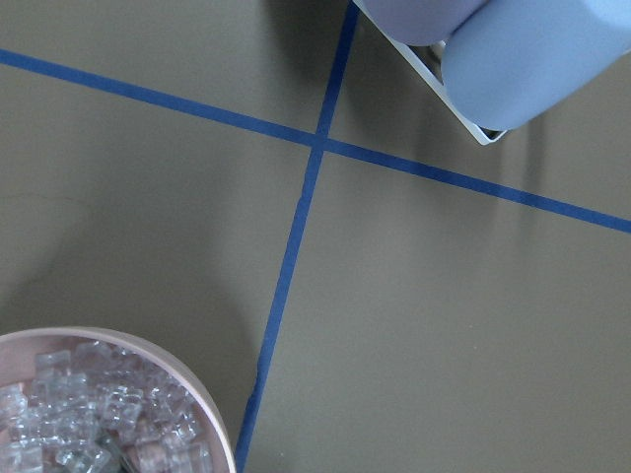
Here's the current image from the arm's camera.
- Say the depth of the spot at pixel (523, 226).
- about 373 mm
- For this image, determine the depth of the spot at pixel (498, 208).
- about 371 mm
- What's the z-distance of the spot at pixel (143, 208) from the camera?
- about 346 mm
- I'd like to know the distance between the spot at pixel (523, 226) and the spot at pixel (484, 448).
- about 187 mm
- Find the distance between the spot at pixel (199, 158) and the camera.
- about 349 mm
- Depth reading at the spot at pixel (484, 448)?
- about 377 mm
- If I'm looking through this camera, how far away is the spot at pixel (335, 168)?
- about 358 mm
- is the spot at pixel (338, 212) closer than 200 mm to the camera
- no
